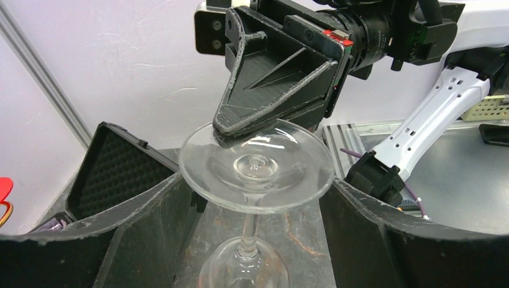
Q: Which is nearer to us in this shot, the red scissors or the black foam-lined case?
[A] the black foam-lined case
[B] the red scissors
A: B
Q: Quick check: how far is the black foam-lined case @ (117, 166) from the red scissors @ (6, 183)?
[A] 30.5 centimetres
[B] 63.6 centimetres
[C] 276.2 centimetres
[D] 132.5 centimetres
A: A
